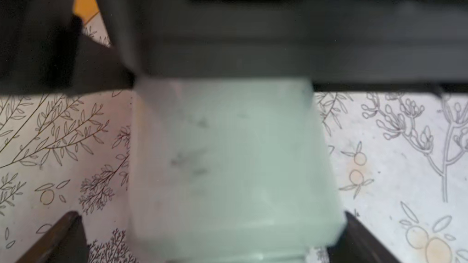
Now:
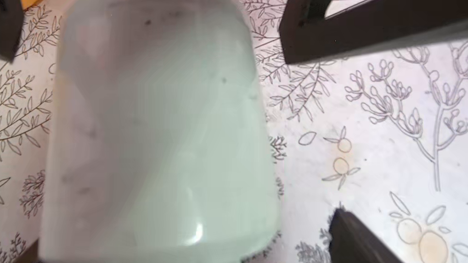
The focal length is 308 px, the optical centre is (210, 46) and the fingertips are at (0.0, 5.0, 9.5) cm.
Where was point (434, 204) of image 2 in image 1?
[441, 213]
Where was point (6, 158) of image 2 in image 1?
[65, 163]
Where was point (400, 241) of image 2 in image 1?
[408, 245]
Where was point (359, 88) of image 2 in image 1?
[375, 106]
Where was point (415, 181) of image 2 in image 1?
[424, 192]
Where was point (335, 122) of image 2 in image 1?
[352, 137]
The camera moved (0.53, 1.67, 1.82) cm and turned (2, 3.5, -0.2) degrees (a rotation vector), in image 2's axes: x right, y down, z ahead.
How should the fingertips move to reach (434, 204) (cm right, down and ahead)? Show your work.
In image 1: (441, 213)
Lens distortion: small
With the camera's turn undone = (441, 213) rotated by (-2, -3.5, 0.2) degrees = (416, 220)
Shift in x = 416 - 434 = -18 px
Pixels from centre = 416 - 210 = 206 px
Depth = (focal length * move right - pixels from centre * move ahead) / shift = (308 * 0.53 - 206 * 1.82) / (-18) = (163.24 - 374.92) / (-18) = -211.68 / (-18) = 11.8 cm
Right of the camera: about 8.6 cm
Down from the camera: about 5.7 cm
Offset = (right, down, depth) - fingertips = (8.6, 5.7, 11.8) - (0.0, 5.0, 9.5) = (8.6, 0.7, 2.3) cm
If I closed now, would that point be between the fingertips? no
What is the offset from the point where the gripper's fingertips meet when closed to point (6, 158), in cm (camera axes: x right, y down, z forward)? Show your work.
In image 1: (65, 163)
Lens distortion: small
With the camera's turn undone = (65, 163) rotated by (-2, -3.5, 0.2) degrees = (39, 179)
Shift in x = 39 - 6 = 33 px
Pixels from centre = 39 - 210 = -171 px
Depth = (focal length * move right - pixels from centre * move ahead) / shift = (308 * 0.53 - (-171) * 1.82) / 33 = (163.24 - (-311.22)) / 33 = 474.46 / 33 = 14.4 cm
Right of the camera: about -9.5 cm
Down from the camera: about 4.9 cm
Offset = (right, down, depth) - fingertips = (-9.5, 4.9, 14.4) - (0.0, 5.0, 9.5) = (-9.5, -0.1, 4.9) cm
If I closed now, would that point be between the fingertips? no
